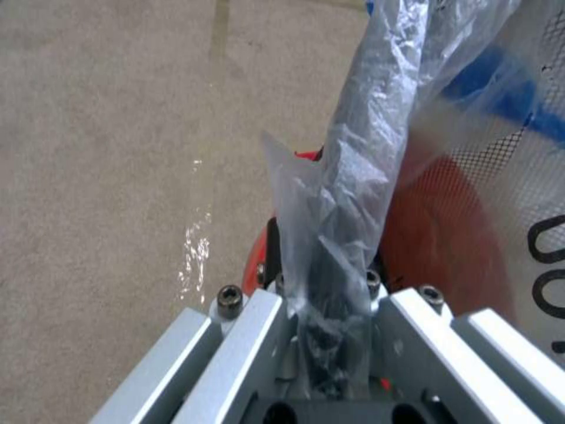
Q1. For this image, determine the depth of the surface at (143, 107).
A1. 59.0 cm

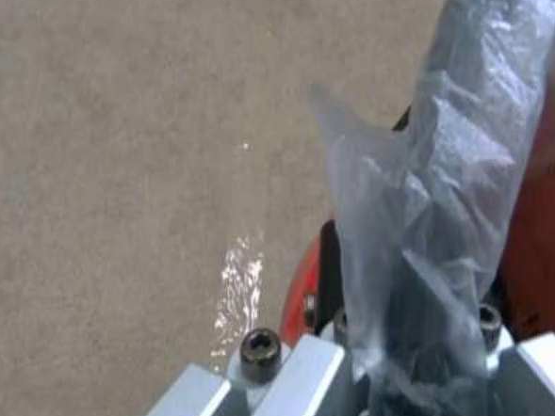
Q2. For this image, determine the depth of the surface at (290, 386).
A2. 8.2 cm

